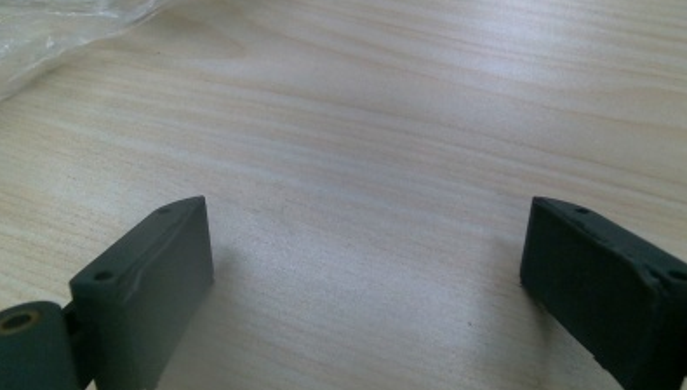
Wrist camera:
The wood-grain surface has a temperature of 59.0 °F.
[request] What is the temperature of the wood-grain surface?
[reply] 59.0 °F
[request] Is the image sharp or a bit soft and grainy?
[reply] It is a bit soft and grainy.
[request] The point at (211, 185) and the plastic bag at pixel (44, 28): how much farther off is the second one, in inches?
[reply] 1.0
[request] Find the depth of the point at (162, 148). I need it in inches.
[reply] 4.8
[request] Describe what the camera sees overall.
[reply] The camera looks down at a surface with a wood-grain pattern. Two gripper fingers come in from the lower left and lower right, with nothing between them. A piece of clear plastic is partly visible in the top left corner.
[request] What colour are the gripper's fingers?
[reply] They are a very dark grey, close to black.
